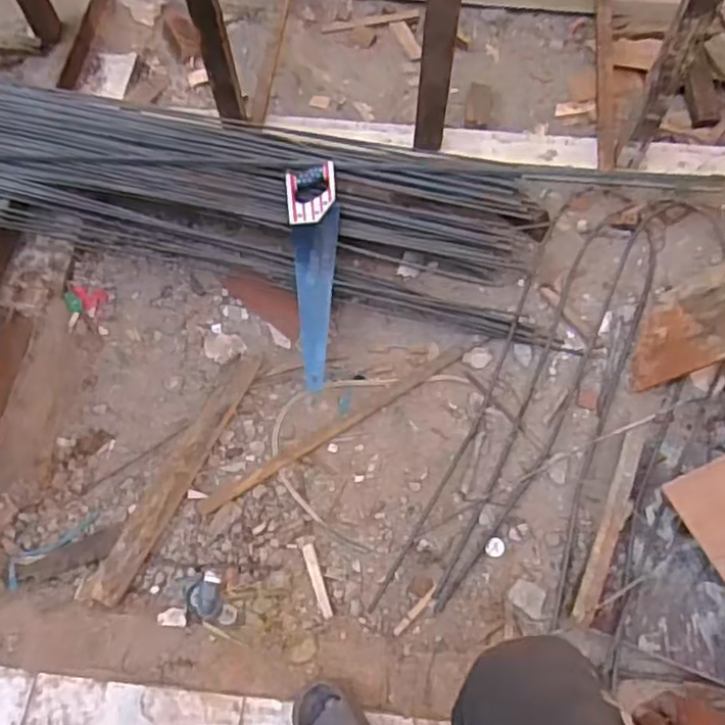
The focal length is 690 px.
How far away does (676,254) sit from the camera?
1.74 metres

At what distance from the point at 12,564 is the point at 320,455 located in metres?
0.69

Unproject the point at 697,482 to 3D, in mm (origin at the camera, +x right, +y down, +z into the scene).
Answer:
(680, 243, 1393)

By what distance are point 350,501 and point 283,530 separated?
0.521 feet

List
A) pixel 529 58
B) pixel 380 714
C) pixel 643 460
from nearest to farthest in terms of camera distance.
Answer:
pixel 380 714 → pixel 643 460 → pixel 529 58

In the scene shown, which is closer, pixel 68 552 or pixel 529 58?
pixel 68 552

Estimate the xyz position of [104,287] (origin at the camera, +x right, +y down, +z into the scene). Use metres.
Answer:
(-0.649, -0.189, 1.731)

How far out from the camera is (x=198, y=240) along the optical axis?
179.2 cm

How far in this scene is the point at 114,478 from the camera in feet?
5.14

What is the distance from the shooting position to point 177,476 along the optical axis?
151.1 cm

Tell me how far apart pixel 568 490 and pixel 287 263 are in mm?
865

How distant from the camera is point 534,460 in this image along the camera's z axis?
5.037ft

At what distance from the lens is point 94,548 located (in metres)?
1.49

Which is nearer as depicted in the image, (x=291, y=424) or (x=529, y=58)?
(x=291, y=424)

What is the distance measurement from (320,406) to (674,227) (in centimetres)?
101.6

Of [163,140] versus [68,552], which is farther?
[163,140]

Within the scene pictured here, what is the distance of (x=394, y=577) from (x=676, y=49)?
1250mm

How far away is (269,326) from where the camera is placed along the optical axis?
1.68 meters

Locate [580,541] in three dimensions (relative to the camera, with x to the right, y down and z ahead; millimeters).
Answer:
(461, 379, 1455)

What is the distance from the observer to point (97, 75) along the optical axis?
1968 millimetres

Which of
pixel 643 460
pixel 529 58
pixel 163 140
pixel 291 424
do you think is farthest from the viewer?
pixel 529 58

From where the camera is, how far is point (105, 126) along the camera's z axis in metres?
1.82

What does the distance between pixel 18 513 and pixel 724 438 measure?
1547mm
